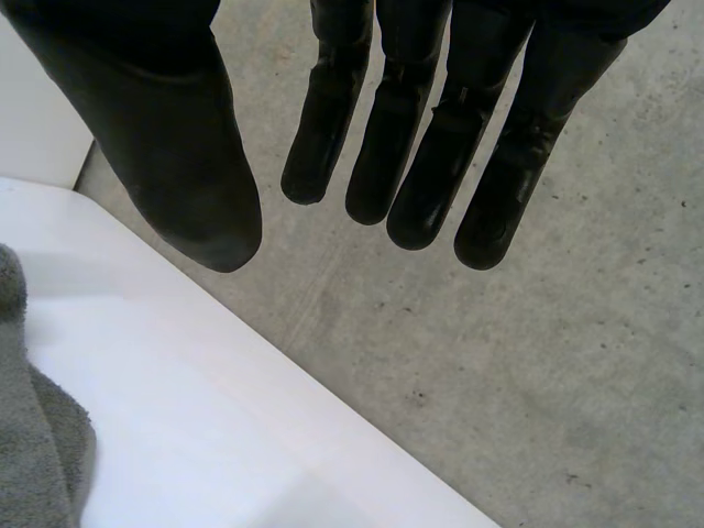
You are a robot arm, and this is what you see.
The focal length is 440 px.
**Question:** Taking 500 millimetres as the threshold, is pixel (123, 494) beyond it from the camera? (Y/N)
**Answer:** N

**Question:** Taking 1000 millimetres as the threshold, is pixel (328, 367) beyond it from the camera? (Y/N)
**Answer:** N

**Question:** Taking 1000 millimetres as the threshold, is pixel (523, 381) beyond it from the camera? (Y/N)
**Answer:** N

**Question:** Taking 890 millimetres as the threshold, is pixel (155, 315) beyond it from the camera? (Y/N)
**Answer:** N

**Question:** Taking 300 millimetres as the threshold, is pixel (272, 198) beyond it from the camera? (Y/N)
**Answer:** Y

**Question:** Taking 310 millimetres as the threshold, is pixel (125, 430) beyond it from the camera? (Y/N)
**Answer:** Y

